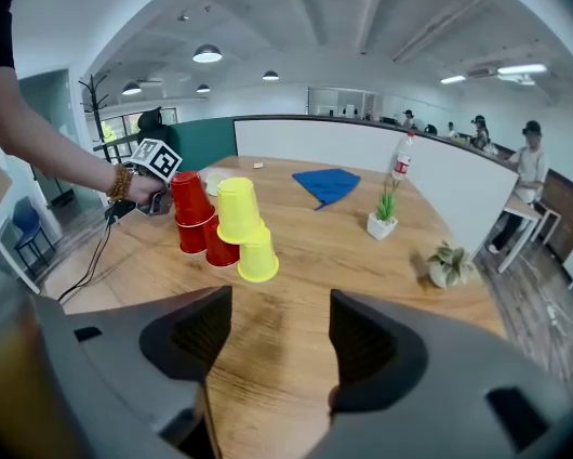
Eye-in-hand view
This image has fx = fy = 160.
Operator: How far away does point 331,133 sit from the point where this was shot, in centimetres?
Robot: 68.9 cm
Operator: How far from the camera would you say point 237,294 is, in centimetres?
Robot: 24.8 cm
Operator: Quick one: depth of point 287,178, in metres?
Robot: 0.623 m
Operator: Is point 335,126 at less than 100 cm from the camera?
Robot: yes
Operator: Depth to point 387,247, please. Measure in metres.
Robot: 0.337 m
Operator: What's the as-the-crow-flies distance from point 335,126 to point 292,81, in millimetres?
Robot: 5253 mm
